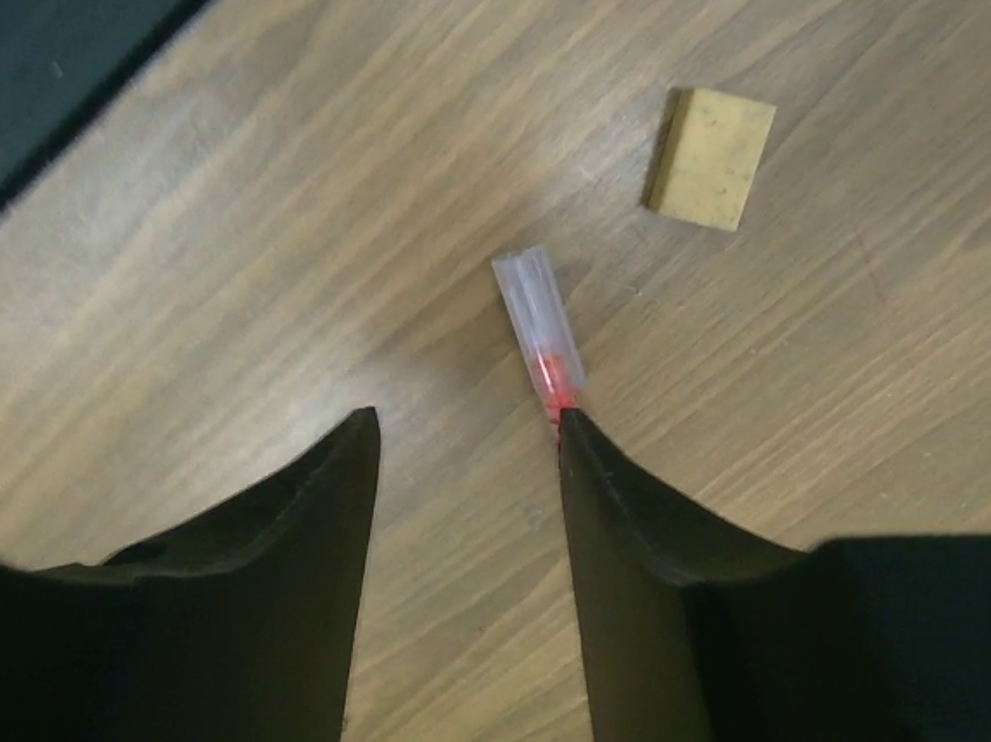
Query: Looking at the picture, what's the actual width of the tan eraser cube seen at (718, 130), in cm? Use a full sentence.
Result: Width-wise, the tan eraser cube seen at (718, 130) comes in at 2.3 cm.
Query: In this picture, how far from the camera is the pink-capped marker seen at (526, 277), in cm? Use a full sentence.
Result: The pink-capped marker seen at (526, 277) appears at a camera distance of 18.7 cm.
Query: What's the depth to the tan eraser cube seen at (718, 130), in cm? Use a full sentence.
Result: The estimated depth of the tan eraser cube seen at (718, 130) from the camera is 16.7 cm.
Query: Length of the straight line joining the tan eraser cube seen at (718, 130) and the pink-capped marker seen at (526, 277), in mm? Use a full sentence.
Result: The vector from the tan eraser cube seen at (718, 130) to the pink-capped marker seen at (526, 277) has a length of 61 mm.
